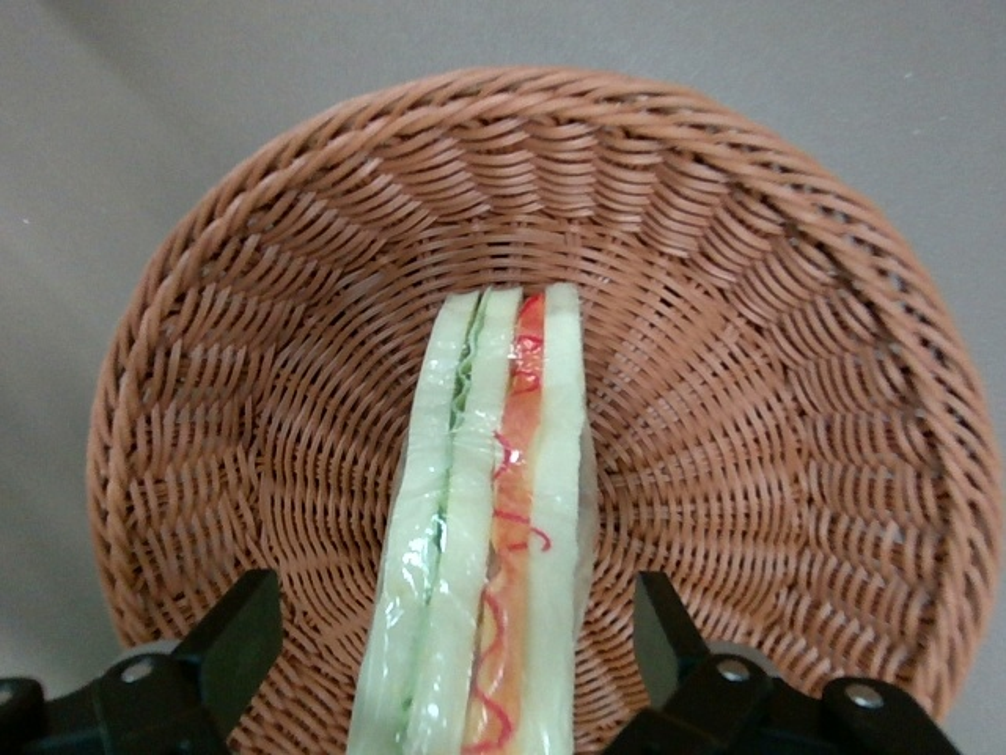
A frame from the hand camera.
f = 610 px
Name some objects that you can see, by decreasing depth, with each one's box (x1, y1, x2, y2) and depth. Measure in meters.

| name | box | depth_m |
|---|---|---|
| brown wicker basket | [88, 69, 1000, 753] | 0.222 |
| wrapped sandwich | [347, 285, 596, 755] | 0.150 |

